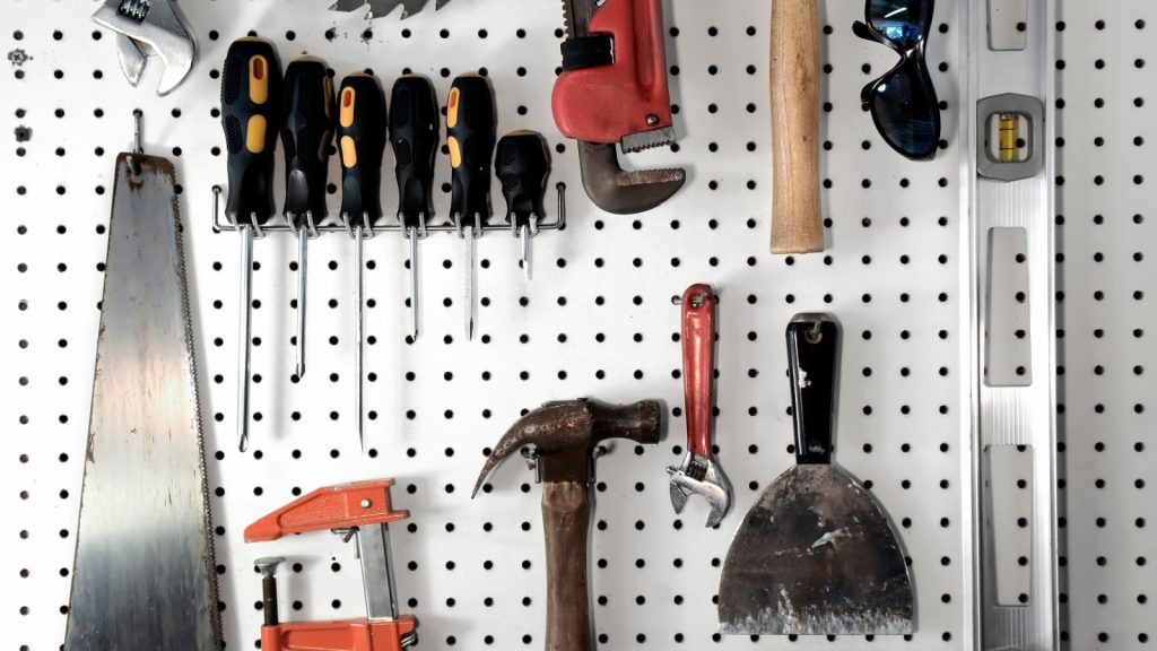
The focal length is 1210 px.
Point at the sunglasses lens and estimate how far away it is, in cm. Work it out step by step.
Location: (907, 111)
Edges: (897, 70), (919, 157)
Apparent span = sqrt((919 - 897)^2 + (157 - 70)^2) = 90 px
Actual span: about 5.8 cm
Distance = focal length * actual span / apparent span = 1210 * 5.8 / 90 = 78.0 cm
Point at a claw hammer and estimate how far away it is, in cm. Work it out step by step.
Location: (570, 497)
Edges: (556, 650), (579, 400)
Apparent span = sqrt((579 - 556)^2 + (650 - 400)^2) = 251 px
Actual span: about 16.2 cm
Distance = focal length * actual span / apparent span = 1210 * 16.2 / 251 = 78.1 cm
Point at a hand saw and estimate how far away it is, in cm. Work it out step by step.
Location: (144, 443)
Edges: (139, 119), (144, 647)
Apparent span = sqrt((144 - 139)^2 + (647 - 119)^2) = 528 px
Actual span: about 34.5 cm
Distance = focal length * actual span / apparent span = 1210 * 34.5 / 528 = 79.1 cm
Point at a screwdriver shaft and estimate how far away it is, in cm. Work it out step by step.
Location: (244, 337)
Edges: (242, 451), (246, 226)
Apparent span = sqrt((246 - 242)^2 + (451 - 226)^2) = 225 px
Actual span: about 14.6 cm
Distance = focal length * actual span / apparent span = 1210 * 14.6 / 225 = 78.5 cm
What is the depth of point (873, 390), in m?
0.815
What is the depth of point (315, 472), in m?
0.811
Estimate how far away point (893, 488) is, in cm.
81.7
